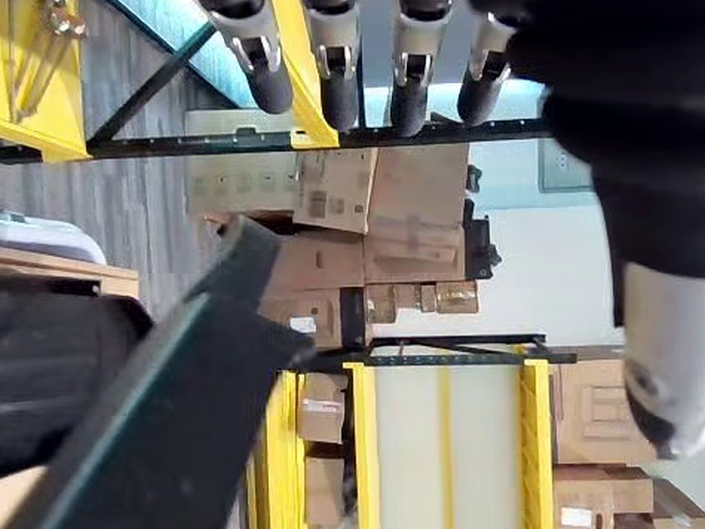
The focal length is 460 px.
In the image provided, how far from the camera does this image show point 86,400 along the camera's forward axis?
0.375 metres

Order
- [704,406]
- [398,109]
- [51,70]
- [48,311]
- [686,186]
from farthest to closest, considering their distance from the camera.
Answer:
[51,70], [48,311], [398,109], [704,406], [686,186]

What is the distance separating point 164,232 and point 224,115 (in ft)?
1.426

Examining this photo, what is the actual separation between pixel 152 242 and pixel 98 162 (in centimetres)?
30.3

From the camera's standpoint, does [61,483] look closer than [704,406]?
Yes

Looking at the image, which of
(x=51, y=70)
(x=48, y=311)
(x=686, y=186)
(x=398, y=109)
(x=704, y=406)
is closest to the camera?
(x=686, y=186)

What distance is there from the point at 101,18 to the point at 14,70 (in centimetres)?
54.2

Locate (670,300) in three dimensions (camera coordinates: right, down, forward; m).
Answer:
(0.051, 0.006, 0.073)

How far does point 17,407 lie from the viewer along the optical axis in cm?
31.8

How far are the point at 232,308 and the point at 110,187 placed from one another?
1398 mm

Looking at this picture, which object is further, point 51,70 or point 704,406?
point 51,70

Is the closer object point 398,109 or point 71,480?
point 71,480

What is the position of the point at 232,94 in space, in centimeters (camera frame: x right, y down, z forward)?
(-44.9, -63.6, 178.0)

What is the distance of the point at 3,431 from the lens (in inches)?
12.14

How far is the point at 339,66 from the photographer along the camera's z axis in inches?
5.62

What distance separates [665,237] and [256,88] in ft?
0.414

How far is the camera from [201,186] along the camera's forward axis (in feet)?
5.410

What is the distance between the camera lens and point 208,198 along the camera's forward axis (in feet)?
5.423

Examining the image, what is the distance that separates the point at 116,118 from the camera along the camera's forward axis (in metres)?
0.893

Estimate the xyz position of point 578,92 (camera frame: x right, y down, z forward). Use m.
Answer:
(0.030, -0.022, 0.060)

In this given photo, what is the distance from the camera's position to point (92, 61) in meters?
1.177

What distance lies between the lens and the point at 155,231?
149.0 cm

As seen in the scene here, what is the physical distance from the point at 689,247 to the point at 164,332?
0.238ft
